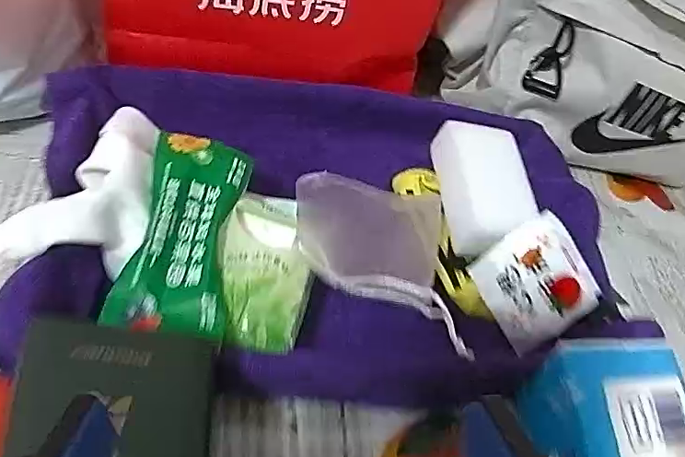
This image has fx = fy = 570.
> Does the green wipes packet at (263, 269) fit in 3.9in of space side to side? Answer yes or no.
Yes
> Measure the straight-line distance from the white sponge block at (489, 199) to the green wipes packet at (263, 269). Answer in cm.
13.6cm
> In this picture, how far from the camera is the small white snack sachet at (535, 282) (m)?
0.296m
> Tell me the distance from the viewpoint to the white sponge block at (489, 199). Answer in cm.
30.5cm
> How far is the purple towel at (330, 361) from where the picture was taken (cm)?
25.3cm
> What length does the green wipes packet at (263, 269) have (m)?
0.079m
